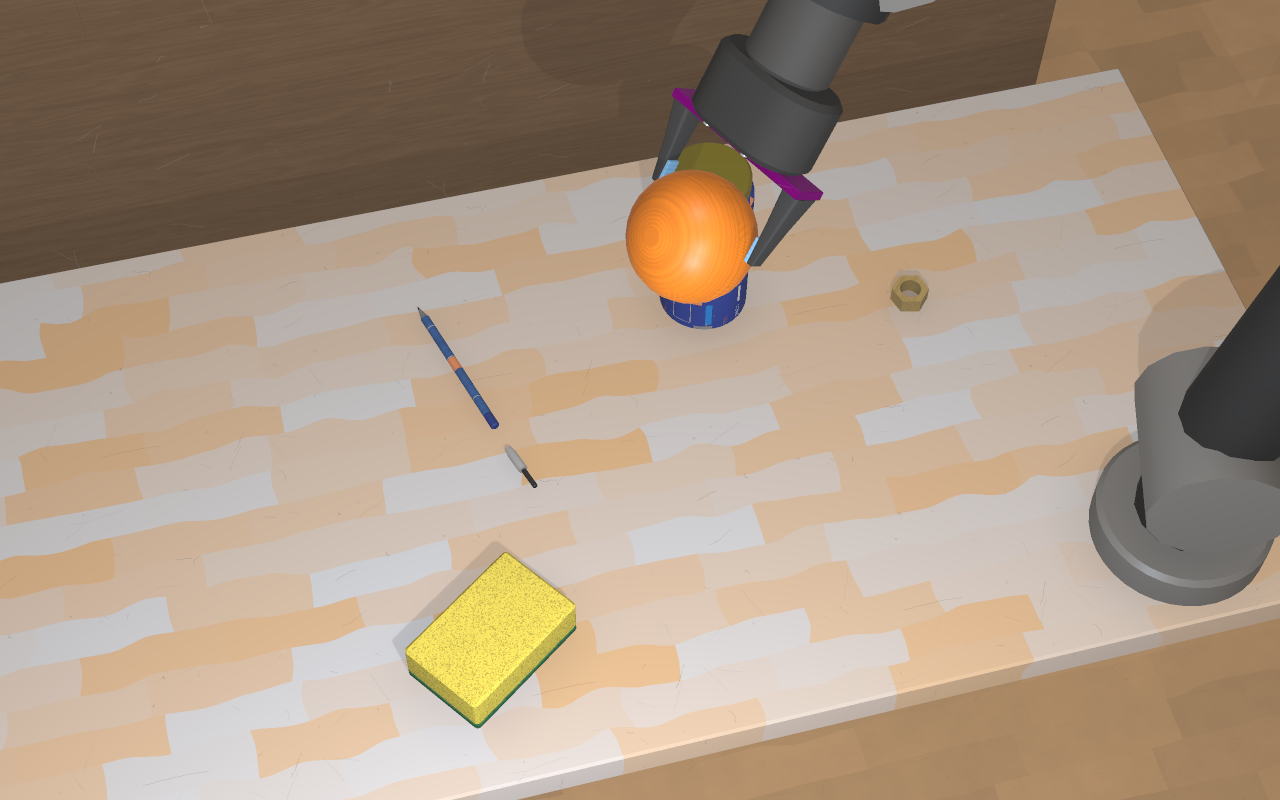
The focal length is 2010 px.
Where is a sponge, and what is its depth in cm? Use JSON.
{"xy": [491, 639], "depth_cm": 139.5}
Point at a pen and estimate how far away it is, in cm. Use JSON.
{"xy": [458, 370], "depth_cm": 155.8}
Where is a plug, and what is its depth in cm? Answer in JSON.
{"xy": [520, 465], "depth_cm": 150.9}
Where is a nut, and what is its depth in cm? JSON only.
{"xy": [911, 286], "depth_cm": 160.8}
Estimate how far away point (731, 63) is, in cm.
116.8
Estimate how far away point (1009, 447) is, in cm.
153.0
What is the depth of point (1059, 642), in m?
1.44
